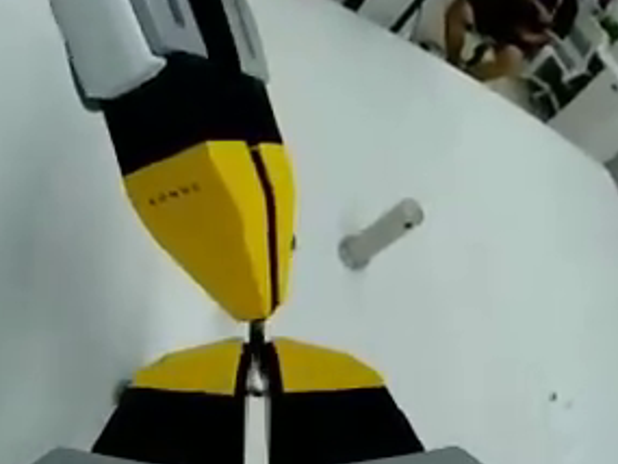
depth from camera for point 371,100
0.456 meters

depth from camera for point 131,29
0.083 meters

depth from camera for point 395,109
0.475 meters

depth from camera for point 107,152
0.259 meters

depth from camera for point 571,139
2.982 meters

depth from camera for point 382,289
0.333 meters

